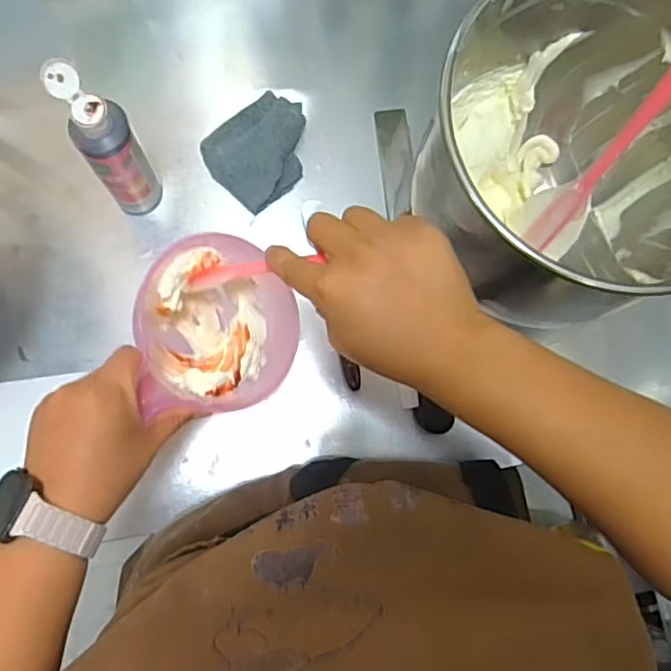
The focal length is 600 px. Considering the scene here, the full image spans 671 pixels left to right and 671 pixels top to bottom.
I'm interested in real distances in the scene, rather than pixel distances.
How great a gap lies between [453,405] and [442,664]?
0.150 meters

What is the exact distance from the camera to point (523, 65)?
0.513 metres

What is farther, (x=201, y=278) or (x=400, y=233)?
(x=201, y=278)

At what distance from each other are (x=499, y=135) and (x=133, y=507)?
0.565m

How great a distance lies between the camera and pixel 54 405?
13.84 inches

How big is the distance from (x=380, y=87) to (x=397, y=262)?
56.4 centimetres

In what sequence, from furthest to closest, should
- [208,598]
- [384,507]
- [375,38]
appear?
[375,38], [384,507], [208,598]

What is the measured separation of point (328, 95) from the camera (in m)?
0.829

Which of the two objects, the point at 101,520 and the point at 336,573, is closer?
the point at 336,573

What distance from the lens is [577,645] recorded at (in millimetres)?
204

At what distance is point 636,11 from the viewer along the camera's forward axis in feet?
1.480

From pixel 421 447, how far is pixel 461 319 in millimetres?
243

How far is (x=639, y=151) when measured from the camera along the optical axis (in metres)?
0.537

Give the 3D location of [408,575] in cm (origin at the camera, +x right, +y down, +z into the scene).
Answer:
(3.2, 10.9, 26.8)

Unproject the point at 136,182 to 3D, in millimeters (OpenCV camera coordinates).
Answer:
(-176, -134, 522)

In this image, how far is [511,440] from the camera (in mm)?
321

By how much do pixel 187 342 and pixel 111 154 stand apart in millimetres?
160

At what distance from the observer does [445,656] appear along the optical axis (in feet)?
0.672

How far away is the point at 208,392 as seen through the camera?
43.8 centimetres

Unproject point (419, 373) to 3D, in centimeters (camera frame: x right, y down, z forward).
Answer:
(4.5, 2.1, 32.8)

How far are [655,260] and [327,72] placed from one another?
505mm

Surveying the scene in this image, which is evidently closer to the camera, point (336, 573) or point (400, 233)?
point (336, 573)

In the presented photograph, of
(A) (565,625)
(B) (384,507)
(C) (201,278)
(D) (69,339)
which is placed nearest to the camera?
(A) (565,625)
